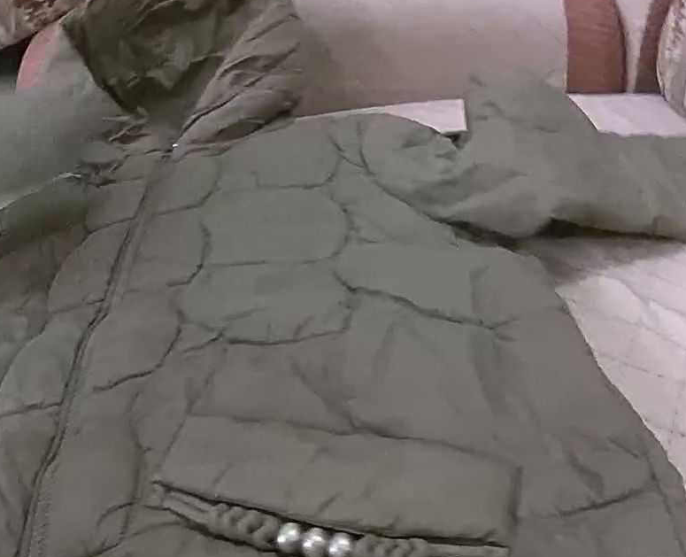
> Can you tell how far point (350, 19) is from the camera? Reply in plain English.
That's 0.608 m.
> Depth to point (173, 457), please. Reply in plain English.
Roughly 0.207 m.
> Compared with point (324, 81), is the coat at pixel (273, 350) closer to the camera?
yes
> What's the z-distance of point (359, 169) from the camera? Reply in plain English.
The camera is 0.428 m from point (359, 169).
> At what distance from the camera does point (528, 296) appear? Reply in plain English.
It's about 0.250 m away.
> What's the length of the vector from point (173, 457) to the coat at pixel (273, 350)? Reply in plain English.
Approximately 0.069 m.
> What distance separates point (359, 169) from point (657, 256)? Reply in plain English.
They're about 0.234 m apart.
